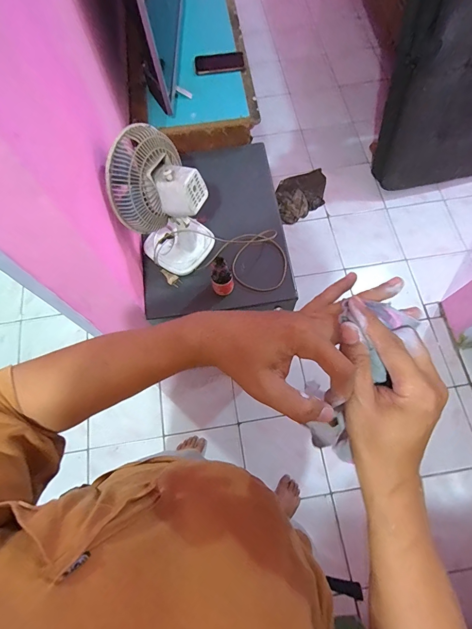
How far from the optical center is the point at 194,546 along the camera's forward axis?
28.9 cm

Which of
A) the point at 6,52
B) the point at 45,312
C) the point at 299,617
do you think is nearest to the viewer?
the point at 299,617

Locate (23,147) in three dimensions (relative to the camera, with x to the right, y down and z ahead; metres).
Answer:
(-0.257, -0.202, 0.410)

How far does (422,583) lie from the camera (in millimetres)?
260

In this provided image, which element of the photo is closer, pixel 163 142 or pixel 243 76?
pixel 163 142

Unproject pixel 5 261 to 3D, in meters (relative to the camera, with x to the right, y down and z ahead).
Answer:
(-0.421, -0.096, 0.617)

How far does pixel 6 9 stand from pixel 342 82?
211.3 centimetres

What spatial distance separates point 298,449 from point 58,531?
3.956ft

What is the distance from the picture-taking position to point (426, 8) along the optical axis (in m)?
1.217

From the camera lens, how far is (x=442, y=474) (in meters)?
1.350

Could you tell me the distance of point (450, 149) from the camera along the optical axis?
1593mm

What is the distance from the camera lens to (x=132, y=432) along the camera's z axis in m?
1.370

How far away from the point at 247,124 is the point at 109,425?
1.217 meters

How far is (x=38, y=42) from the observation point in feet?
1.810

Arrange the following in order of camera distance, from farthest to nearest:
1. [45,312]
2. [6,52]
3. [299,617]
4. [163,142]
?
[45,312]
[163,142]
[6,52]
[299,617]

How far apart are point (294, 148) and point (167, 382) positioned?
4.768 feet

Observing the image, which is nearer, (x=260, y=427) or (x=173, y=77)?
(x=173, y=77)

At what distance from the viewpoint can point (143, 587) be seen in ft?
0.740

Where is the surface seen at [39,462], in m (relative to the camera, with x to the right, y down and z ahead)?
(-0.184, 0.138, 0.315)

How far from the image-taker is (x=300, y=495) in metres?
1.261

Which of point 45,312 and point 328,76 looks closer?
point 45,312

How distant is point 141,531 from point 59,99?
0.663 metres

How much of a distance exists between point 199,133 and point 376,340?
0.956 meters
